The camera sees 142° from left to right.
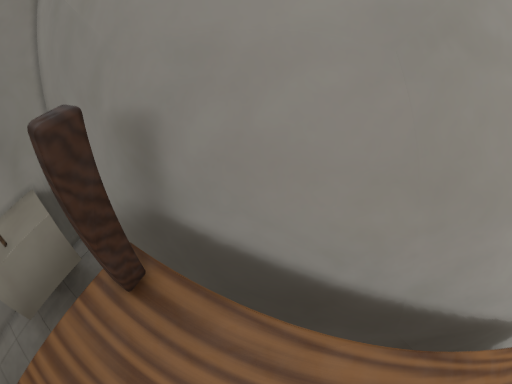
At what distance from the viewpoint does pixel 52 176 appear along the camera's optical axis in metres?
0.125

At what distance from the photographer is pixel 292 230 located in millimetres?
408

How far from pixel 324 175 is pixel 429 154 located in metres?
0.171

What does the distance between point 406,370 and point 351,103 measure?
0.460 m

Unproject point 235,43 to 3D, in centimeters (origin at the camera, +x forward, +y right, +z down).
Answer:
(24.1, -2.9, -21.1)

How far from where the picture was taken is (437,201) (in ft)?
0.811

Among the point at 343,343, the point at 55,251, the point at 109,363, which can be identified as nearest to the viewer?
the point at 109,363

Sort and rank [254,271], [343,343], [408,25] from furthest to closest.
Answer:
[254,271] > [343,343] > [408,25]

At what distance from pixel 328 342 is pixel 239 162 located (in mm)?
346

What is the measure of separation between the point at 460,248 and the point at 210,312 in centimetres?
49.5

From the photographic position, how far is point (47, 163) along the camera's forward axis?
4.58 inches

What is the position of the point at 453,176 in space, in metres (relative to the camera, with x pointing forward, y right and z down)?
(0.214, 0.303, -0.024)

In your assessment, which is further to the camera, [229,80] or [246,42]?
[229,80]

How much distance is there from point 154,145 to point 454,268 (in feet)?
2.442

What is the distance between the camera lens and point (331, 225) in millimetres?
362

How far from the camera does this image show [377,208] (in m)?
0.304

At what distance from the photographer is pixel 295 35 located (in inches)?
8.23

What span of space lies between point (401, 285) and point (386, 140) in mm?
370

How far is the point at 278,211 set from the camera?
1.288 feet

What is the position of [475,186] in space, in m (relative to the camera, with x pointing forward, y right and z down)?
(0.199, 0.356, -0.009)

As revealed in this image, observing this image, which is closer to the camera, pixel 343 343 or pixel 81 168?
pixel 81 168

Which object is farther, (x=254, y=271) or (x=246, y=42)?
(x=254, y=271)

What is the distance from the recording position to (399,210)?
11.34 inches
